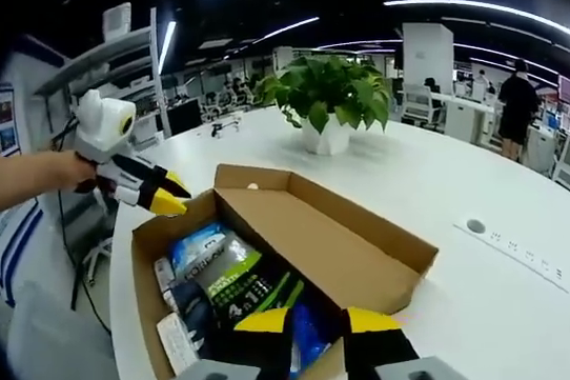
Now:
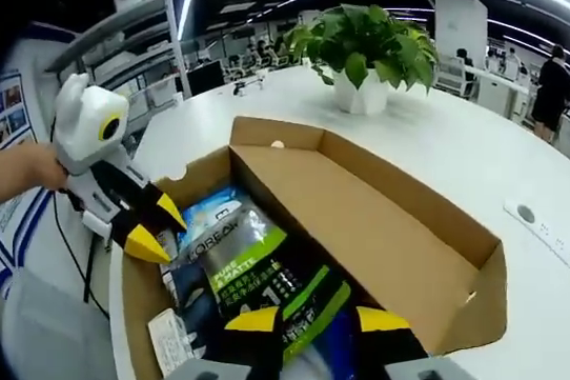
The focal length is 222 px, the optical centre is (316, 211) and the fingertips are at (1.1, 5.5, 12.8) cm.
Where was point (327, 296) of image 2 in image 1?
[289, 292]
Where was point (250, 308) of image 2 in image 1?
[238, 307]
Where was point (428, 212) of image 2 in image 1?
[376, 234]
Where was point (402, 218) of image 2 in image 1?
[354, 240]
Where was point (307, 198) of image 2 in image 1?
[276, 229]
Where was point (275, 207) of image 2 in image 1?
[252, 236]
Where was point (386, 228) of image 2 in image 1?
[337, 248]
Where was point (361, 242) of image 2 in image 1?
[315, 257]
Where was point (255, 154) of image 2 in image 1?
[235, 195]
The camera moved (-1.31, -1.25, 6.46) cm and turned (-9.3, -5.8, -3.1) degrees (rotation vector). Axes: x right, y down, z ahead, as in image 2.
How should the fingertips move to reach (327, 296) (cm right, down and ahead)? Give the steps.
Match in image 1: (289, 292)
Lens distortion: small
Corrected for the turn = (289, 292) rotated by (9.3, 5.8, 3.1) degrees = (309, 252)
Shift in y = 252 − 296 = -44 px
Pixels from centre = 252 − 211 = 41 px
Depth = (focal length × move down − pixels from centre × move ahead) ÷ shift = (222 × (-1.25) − 41 × 6.46) ÷ (-44) = (-277.5 − 264.86) ÷ (-44) = -542.36 ÷ (-44) = 12.3 cm
Right of the camera ≈ 0.7 cm
Down from the camera ≈ 4.9 cm
From the fingertips = (right, down, depth) − fingertips = (0.7, 4.9, 12.3) − (1.1, 5.5, 12.8) = (-0.4, -0.6, -0.5) cm
Would the fingertips close on that exact spot? yes
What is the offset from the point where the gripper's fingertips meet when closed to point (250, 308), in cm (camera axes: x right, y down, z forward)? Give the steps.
Match in image 1: (238, 307)
Lens distortion: noticeable, but triangulation still works here
Corrected for the turn = (238, 307) rotated by (9.3, 5.8, 3.1) degrees = (262, 261)
Shift in y = 261 − 308 = -47 px
Pixels from centre = 261 − 211 = 50 px
Depth = (focal length × move down − pixels from centre × move ahead) ÷ shift = (222 × (-1.25) − 50 × 6.46) ÷ (-47) = (-277.5 − 323) ÷ (-47) = -600.5 ÷ (-47) = 12.8 cm
Right of the camera ≈ -4.2 cm
Down from the camera ≈ 6.2 cm
From the fingertips = (right, down, depth) − fingertips = (-4.2, 6.2, 12.8) − (1.1, 5.5, 12.8) = (-5.3, 0.7, 0.0) cm
Would the fingertips close on that exact spot? no
